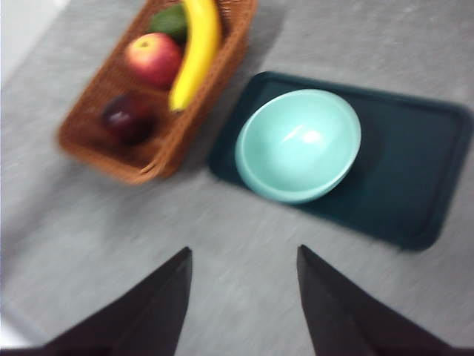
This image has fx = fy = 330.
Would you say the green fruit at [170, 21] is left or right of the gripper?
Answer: left
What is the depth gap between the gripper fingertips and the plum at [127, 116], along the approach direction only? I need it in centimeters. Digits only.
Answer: 32.6
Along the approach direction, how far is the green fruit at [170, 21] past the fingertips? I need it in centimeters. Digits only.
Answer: 42.0
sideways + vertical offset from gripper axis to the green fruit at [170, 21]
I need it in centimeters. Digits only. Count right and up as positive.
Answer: [-10.2, 10.5]
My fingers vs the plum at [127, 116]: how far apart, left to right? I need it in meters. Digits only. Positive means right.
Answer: -0.149
